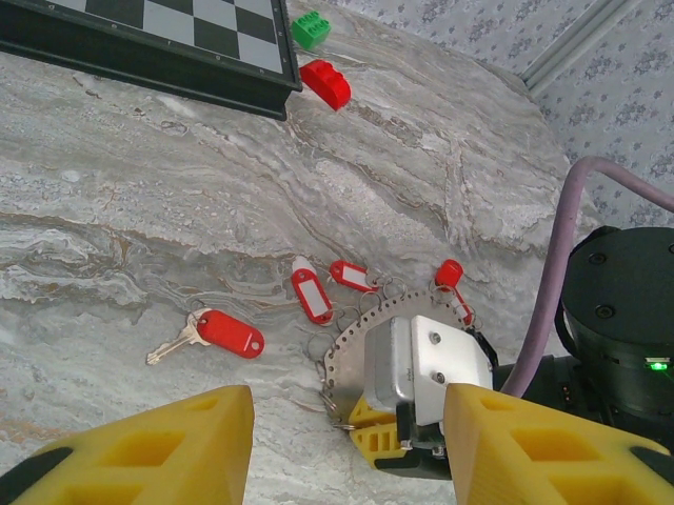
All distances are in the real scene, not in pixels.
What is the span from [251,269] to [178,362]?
0.088m

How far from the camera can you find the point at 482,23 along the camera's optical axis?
72.9cm

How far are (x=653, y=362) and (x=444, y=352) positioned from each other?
8.1 centimetres

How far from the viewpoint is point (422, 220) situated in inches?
17.81

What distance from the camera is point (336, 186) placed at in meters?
0.411

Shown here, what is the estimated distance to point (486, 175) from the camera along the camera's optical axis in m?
0.566

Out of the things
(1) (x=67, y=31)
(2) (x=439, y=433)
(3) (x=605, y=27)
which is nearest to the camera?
(2) (x=439, y=433)

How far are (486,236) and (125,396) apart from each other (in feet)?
1.339

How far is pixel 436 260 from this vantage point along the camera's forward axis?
1.419 feet

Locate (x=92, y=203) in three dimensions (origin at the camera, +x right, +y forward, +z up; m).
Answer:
(-0.173, 0.284, 0.034)

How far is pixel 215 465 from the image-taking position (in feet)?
0.228

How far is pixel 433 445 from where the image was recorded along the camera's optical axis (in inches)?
7.29

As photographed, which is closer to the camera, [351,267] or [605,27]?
[351,267]

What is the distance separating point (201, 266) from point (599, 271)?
0.813 feet

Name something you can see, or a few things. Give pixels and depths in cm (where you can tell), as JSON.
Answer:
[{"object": "keyring", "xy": [353, 352]}, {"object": "red tag", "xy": [226, 332], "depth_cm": 28.2}]

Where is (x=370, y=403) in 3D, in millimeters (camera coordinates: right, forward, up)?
(13, 195, -71)

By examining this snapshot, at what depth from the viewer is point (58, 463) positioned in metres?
0.061

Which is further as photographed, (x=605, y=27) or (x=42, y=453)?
(x=605, y=27)
